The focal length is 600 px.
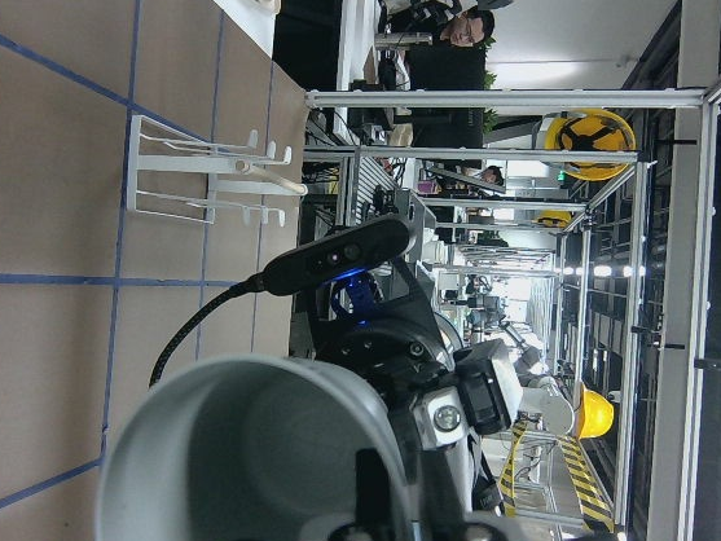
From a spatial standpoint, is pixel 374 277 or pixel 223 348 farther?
pixel 223 348

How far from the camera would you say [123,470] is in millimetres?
159

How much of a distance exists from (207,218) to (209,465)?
2.865 feet

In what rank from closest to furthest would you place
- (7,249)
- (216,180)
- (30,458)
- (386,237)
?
(386,237)
(7,249)
(30,458)
(216,180)

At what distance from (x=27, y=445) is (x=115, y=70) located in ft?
1.526

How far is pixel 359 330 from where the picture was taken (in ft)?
0.974

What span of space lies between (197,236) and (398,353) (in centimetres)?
78.1

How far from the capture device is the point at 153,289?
88.3 cm

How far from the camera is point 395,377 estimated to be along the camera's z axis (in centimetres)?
24.5

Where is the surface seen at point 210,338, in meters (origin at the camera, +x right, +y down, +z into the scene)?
(-0.268, 0.121, 1.068)

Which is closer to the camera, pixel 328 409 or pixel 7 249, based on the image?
pixel 328 409

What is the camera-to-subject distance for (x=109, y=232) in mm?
776

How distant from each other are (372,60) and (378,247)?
7.701ft

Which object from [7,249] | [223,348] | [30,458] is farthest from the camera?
[223,348]

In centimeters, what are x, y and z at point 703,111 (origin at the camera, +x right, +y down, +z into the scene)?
(72.4, -33.5, 126.9)

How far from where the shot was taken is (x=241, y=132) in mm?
1136

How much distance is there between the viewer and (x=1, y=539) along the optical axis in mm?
636

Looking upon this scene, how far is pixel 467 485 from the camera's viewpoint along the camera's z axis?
0.343 m

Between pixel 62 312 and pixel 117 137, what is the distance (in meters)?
0.236

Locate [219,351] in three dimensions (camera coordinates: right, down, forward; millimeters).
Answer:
(-260, 149, 1106)

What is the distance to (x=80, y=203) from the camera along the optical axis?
0.720 metres

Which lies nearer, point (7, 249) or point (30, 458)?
point (7, 249)

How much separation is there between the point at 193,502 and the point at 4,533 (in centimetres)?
60.0
